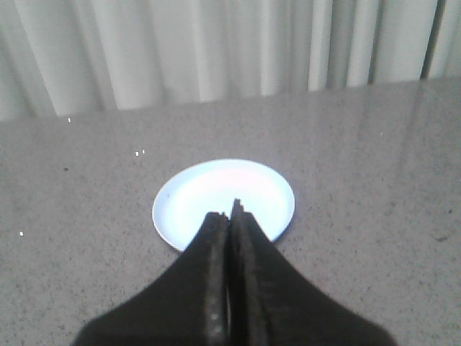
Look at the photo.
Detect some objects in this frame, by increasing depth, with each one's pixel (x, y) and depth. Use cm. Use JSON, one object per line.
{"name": "white plate", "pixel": [180, 207], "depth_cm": 48.6}
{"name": "white curtain", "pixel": [57, 57], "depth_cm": 69.3}

